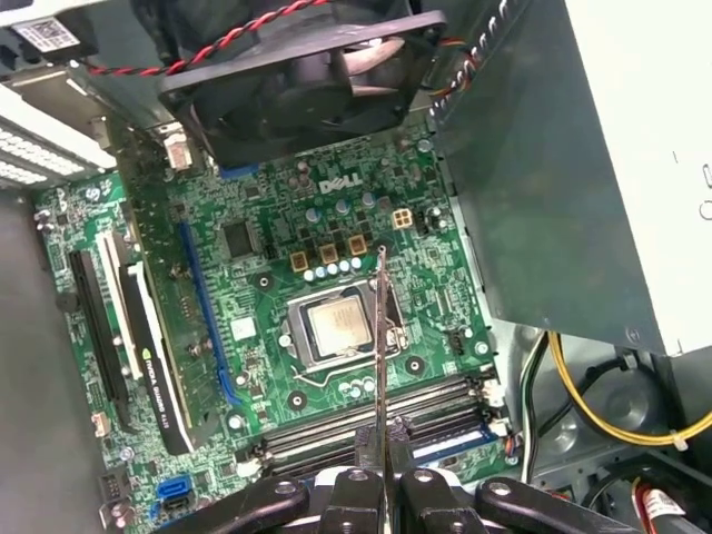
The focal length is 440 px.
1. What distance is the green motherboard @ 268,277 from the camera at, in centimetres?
It's 27.1 cm away.
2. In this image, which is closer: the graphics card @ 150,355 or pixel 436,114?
That's the graphics card @ 150,355.
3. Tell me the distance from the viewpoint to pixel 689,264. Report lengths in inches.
Estimated at 5.4 in.
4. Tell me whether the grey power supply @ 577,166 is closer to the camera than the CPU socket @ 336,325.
Yes.
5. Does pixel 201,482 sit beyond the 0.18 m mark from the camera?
Yes.
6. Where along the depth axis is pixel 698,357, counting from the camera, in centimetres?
Estimated at 25.3 cm.
